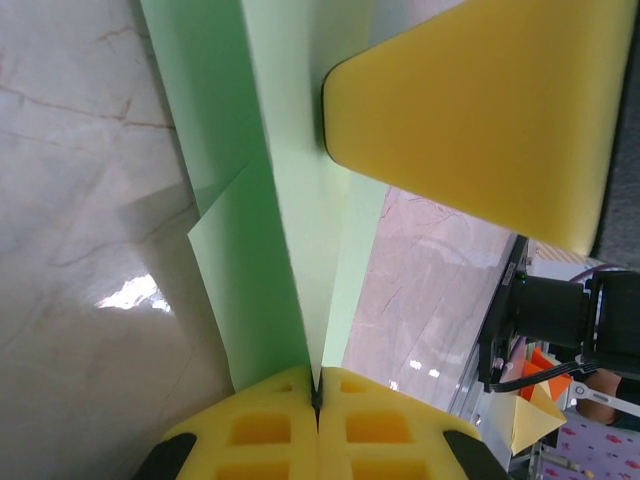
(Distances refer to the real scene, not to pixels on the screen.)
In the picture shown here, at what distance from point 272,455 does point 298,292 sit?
0.100 ft

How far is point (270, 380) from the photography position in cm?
8.2

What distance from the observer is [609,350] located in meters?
0.32

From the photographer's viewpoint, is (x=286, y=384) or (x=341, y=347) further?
(x=341, y=347)

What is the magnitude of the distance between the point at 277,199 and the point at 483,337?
305 millimetres

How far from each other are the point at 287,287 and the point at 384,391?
2.8 centimetres

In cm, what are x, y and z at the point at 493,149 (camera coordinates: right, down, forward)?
(2.2, -1.1, 4.8)

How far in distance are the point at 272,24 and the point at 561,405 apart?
0.96m

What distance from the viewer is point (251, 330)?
78mm

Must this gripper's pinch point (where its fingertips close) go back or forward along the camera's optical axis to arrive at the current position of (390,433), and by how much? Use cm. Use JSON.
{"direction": "back", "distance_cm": 2.2}

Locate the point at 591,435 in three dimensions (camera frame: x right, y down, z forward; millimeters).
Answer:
(1662, 1164, 2329)

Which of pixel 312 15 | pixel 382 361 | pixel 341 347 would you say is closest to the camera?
pixel 312 15

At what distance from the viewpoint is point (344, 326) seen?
0.379ft

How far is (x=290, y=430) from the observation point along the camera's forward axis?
64 millimetres

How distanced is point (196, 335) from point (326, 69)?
0.05 m

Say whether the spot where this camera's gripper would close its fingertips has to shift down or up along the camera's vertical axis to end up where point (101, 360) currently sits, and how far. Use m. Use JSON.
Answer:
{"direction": "up", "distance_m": 0.018}

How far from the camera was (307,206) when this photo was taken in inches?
3.04

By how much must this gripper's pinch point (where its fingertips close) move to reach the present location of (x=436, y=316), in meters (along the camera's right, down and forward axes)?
(0.063, 0.004, 0.112)

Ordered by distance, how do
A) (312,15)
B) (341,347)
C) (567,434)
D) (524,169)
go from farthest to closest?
(567,434), (341,347), (312,15), (524,169)

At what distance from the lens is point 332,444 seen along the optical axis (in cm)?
5.9

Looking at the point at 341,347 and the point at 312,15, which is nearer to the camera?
the point at 312,15

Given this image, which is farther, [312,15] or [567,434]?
[567,434]

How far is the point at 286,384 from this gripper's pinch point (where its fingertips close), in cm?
1.6

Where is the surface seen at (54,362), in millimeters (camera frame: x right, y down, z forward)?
(-34, 16, 51)

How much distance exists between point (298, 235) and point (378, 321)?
0.246ft

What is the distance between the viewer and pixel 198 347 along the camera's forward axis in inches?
2.83

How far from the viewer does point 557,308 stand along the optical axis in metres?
0.36
